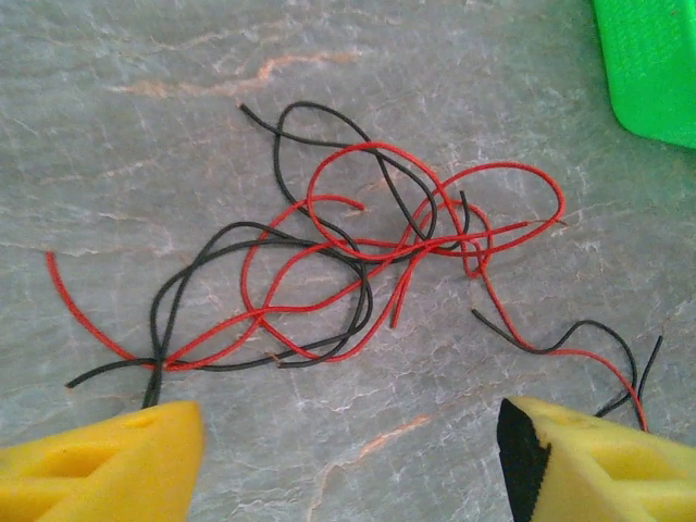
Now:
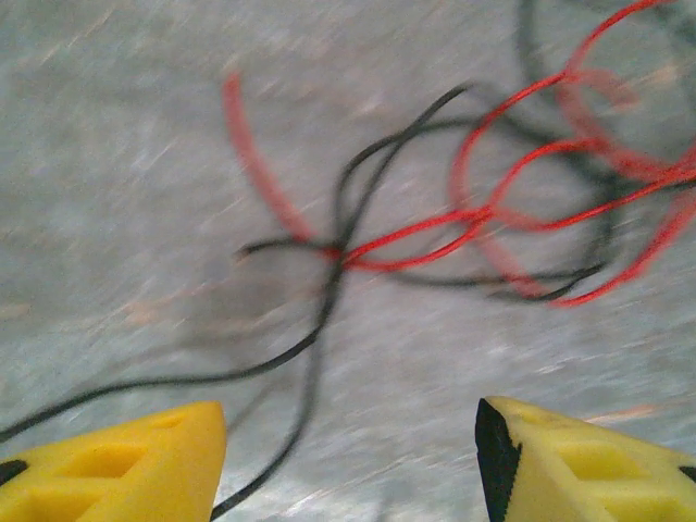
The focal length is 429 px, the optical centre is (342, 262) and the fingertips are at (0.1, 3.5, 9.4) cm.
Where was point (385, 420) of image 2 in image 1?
[221, 477]
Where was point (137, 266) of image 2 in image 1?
out of view
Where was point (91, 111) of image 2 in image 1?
out of view
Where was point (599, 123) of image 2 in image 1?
[342, 225]
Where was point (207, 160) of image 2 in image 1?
[39, 316]
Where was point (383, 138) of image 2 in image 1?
[180, 271]
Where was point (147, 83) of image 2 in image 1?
out of view
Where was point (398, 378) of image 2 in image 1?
[225, 444]
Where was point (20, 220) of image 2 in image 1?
out of view
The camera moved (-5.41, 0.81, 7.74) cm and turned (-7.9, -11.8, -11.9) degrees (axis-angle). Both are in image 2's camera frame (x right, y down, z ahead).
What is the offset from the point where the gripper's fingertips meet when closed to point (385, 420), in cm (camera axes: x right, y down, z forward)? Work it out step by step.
Same point in image 1: (221, 477)
Lens distortion: small
Without the rotation = (221, 477) rotated by (7.9, 11.8, 11.9) degrees = (284, 383)
Shift in x = 284 - 385 = -101 px
Pixels from centre = 284 - 342 = -58 px
Depth = (focal length * move right - pixels from centre * move ahead) / shift = (429 * (-5.41) - (-58) * 7.74) / (-101) = (-2320.89 - (-448.92)) / (-101) = -1871.97 / (-101) = 18.5 cm
Right of the camera = (x - centre x) * depth / focal length = (385 - 342) * 18.5 / 429 = 1.9 cm
Down from the camera = (y - centre y) * depth / focal length = (420 - 262) * 18.5 / 429 = 6.8 cm
From the fingertips = (right, down, depth) - fingertips = (1.9, 6.8, 18.5) - (0.1, 3.5, 9.4) = (1.8, 3.3, 9.1) cm
Between the fingers? no
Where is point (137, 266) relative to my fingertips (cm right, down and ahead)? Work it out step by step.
Same point in image 1: out of view, so can't triangulate
Estimated depth ~ 15.8 cm
Right of the camera = (x - centre x) * depth / focal length = (137 - 342) * 15.8 / 429 = -7.6 cm
Down from the camera = (y - centre y) * depth / focal length = (266 - 262) * 15.8 / 429 = 0.1 cm
From the fingertips = (right, down, depth) - fingertips = (-7.6, 0.1, 15.8) - (0.1, 3.5, 9.4) = (-7.7, -3.4, 6.4) cm
Between the fingers? no
